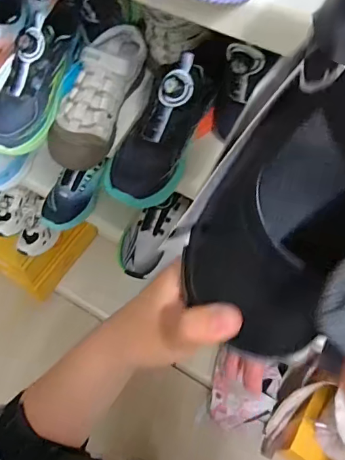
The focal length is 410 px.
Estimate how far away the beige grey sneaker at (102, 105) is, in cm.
60.8
